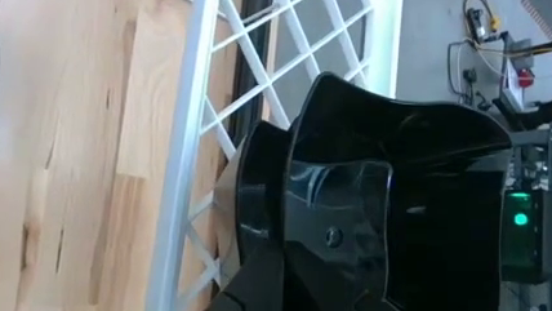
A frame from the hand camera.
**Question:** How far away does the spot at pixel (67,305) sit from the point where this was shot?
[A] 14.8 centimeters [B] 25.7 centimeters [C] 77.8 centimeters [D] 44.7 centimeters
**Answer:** B

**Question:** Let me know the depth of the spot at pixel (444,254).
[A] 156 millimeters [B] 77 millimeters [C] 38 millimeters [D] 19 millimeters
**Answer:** A

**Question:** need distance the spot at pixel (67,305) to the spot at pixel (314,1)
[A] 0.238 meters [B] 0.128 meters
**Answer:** A

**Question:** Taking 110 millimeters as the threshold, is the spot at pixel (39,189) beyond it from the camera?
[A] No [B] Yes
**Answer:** B

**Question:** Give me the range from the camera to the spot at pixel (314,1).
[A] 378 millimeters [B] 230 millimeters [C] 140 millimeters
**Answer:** B

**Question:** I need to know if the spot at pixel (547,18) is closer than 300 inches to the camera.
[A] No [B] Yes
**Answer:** B

